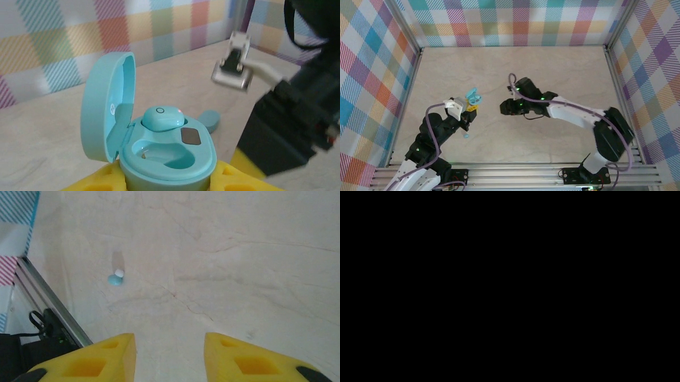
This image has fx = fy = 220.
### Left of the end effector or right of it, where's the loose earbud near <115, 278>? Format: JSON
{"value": "left"}

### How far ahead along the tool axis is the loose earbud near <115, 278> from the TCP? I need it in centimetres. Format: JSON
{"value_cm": 19.2}

